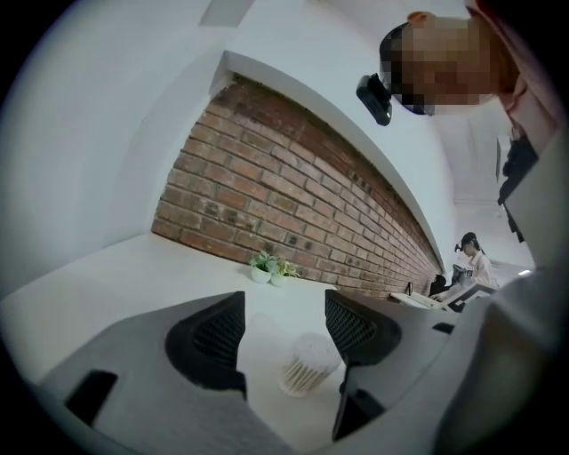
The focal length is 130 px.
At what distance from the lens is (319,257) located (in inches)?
23.30

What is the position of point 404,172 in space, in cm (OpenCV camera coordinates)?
(65.9, -30.1, 56.6)

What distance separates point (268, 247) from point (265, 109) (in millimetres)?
551

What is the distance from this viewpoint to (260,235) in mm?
485

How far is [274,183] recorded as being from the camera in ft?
1.58

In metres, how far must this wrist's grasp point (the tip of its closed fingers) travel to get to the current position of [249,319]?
0.18

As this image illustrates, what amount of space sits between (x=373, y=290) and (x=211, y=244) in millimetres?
1062

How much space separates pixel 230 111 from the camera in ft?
1.27

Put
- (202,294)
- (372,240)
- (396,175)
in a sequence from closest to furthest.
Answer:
(202,294)
(396,175)
(372,240)

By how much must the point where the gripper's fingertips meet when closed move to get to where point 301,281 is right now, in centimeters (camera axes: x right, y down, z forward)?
(6.3, 17.5, 42.7)

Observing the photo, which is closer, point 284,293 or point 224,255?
point 284,293

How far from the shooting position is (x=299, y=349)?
0.603 ft

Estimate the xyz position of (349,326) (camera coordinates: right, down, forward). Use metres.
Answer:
(0.036, 0.056, 0.060)

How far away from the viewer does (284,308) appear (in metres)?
0.30

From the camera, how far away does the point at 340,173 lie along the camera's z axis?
0.59 metres

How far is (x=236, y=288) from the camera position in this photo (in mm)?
305

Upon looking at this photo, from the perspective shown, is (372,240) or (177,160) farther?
(372,240)

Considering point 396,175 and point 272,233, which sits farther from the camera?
point 396,175

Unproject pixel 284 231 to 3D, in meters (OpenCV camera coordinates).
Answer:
(0.000, 0.017, 0.517)

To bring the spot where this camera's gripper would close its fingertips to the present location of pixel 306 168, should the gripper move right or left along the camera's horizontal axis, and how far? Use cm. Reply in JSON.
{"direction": "right", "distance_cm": 8.0}

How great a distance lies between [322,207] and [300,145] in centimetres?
28.0

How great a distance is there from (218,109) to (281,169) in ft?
1.11

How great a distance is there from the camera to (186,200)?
0.38 metres

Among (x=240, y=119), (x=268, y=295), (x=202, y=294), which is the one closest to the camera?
(x=202, y=294)

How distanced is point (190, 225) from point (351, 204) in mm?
703

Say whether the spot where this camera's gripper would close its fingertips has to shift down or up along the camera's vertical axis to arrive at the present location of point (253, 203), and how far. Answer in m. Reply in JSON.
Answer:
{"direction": "up", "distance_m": 0.135}

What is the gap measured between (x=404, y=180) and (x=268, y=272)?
83.9 centimetres
